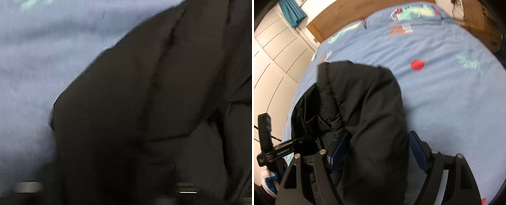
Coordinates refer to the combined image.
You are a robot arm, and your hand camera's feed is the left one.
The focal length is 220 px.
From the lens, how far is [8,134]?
0.467 feet

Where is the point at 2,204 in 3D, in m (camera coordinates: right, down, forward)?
(-0.046, 0.040, 0.069)

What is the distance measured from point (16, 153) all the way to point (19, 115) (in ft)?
0.094

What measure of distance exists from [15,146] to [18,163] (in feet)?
0.042

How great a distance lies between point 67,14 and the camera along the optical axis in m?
0.193

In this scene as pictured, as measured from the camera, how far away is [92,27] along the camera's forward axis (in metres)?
0.198

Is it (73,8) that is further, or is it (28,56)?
(73,8)

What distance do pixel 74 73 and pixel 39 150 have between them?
0.228 ft

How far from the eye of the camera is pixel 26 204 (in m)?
0.073

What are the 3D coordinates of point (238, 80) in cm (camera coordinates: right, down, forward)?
(9.9, -1.8, 17.7)

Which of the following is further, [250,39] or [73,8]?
[73,8]

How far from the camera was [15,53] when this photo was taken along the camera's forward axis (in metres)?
0.165

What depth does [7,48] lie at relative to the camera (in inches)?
6.42

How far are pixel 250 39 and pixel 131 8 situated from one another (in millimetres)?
125

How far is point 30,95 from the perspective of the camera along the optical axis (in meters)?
0.158

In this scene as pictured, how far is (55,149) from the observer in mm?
151

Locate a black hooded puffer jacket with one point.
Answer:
(209, 95)

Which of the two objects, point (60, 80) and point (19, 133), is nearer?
point (19, 133)
